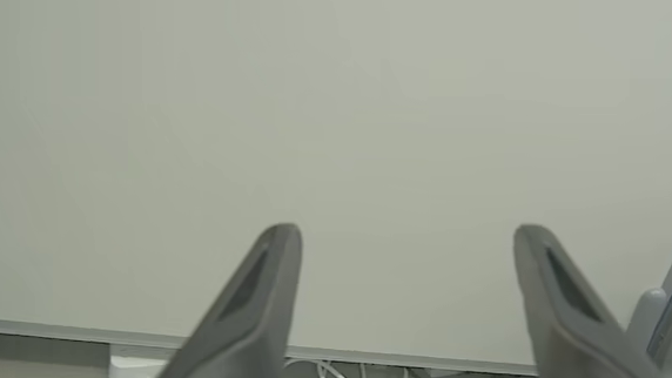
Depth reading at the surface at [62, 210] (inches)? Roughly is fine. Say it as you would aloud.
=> Twenty-nine inches
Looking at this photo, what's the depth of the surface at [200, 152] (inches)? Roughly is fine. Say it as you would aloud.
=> Twenty-eight inches
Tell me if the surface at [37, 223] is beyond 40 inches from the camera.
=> No
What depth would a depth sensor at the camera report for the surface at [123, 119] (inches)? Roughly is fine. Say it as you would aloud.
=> Twenty-seven inches
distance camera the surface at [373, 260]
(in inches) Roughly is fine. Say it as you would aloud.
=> Thirty inches
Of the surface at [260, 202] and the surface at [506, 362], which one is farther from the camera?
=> The surface at [506, 362]
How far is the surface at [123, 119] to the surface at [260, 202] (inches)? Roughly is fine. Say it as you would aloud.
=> Seven inches
